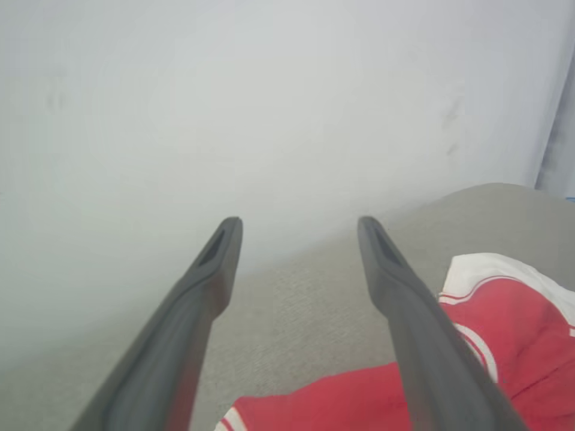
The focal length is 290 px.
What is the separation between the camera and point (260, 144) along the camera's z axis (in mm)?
474

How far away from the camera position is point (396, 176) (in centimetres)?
60.8

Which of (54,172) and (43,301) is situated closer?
(54,172)

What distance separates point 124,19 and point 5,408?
0.431 meters

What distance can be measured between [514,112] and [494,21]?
0.242 m

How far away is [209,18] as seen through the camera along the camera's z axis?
37.9cm

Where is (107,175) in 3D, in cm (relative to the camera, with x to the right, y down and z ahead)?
(-24.8, -5.6, 41.5)

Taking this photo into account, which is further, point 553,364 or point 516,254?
point 516,254

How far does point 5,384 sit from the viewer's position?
30.5 cm

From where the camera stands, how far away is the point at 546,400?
209 mm

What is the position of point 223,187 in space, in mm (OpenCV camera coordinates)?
(-104, -46, 481)

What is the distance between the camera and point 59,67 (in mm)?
348

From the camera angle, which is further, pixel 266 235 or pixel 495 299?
pixel 266 235

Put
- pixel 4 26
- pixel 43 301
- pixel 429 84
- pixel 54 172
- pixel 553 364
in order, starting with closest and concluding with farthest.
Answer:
pixel 553 364 < pixel 4 26 < pixel 54 172 < pixel 43 301 < pixel 429 84

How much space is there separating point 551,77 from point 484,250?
65.5 centimetres

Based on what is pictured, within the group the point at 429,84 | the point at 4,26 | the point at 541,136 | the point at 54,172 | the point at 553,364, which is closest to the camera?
the point at 553,364

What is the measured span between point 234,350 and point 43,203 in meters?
0.327

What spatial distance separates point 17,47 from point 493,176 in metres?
0.960

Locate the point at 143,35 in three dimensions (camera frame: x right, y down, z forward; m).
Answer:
(-0.180, -0.225, 0.363)

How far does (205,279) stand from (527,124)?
37.58 inches

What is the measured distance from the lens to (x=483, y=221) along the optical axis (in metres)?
0.446

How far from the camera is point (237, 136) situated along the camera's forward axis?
455 mm

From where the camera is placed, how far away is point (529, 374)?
226 millimetres
